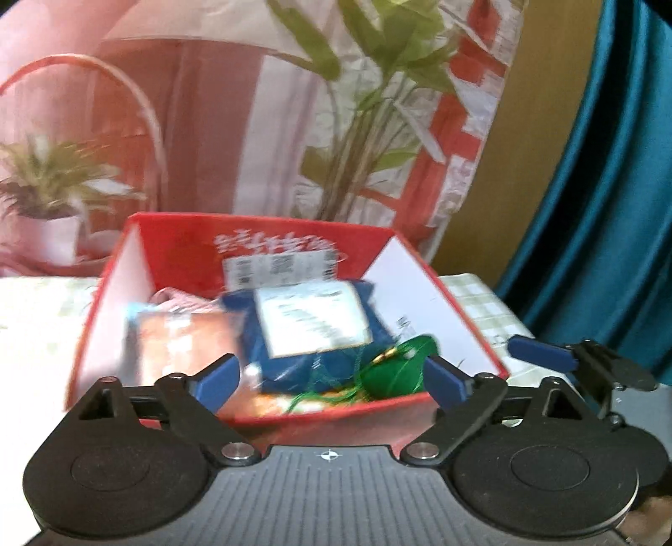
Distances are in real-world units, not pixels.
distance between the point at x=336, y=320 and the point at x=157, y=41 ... 0.400 meters
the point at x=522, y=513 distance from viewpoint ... 0.036 meters
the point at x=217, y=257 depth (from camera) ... 0.326 meters
